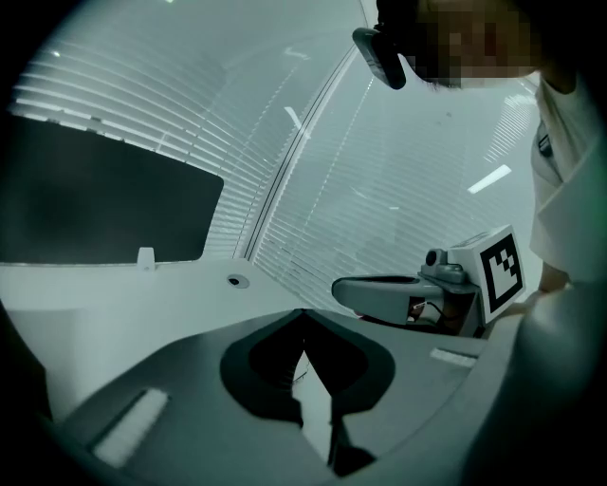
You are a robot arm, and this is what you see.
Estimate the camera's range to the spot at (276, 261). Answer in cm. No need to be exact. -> Roughly 54 centimeters.
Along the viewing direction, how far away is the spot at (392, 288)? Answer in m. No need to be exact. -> Around 0.11 meters.
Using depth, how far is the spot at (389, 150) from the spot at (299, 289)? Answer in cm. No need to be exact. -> About 56 centimeters apart.
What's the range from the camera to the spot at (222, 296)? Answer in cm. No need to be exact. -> It's about 30 centimeters away.
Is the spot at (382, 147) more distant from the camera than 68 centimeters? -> No.
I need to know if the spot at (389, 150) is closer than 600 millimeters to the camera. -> Yes.
